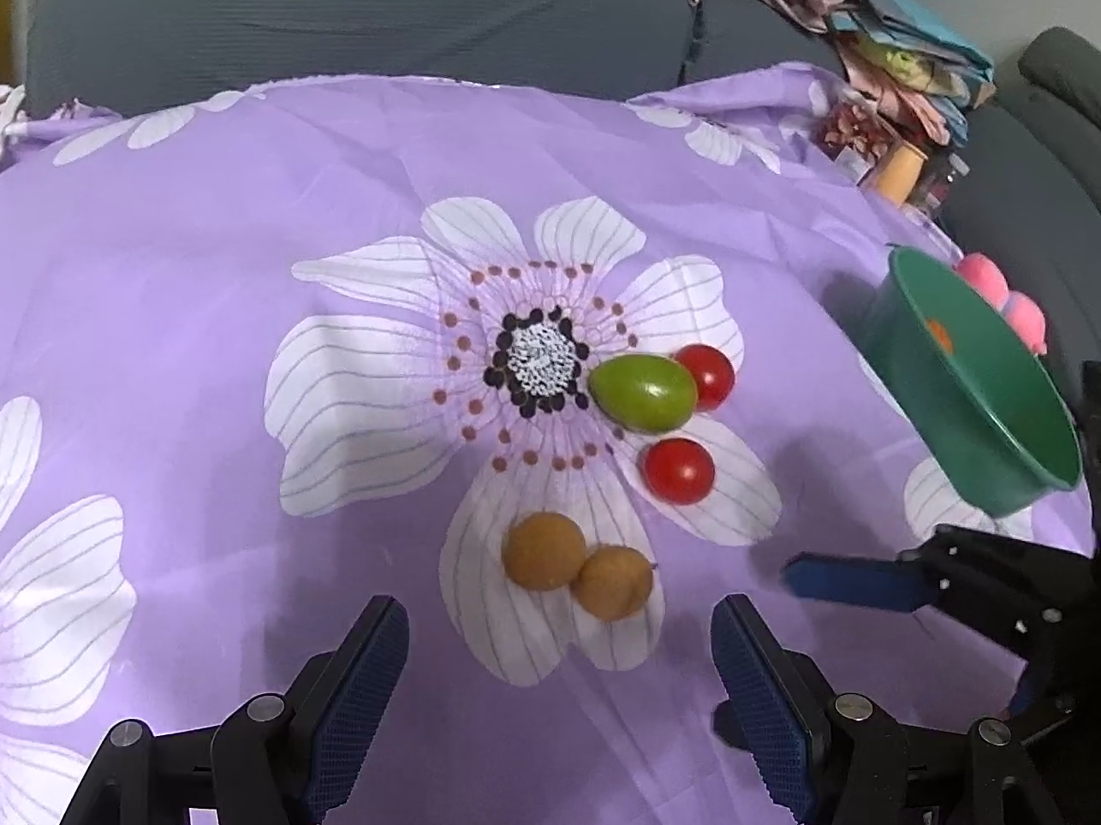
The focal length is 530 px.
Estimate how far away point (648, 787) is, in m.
0.14
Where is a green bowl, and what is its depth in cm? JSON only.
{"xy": [984, 404], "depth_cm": 20.8}
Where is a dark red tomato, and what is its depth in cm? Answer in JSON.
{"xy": [679, 469], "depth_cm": 20.3}
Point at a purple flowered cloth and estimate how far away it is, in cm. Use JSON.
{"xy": [232, 369], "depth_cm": 17.4}
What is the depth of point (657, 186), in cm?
36.5
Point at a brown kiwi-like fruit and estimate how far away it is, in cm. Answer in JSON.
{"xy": [612, 585], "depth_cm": 16.9}
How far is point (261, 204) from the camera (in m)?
0.23
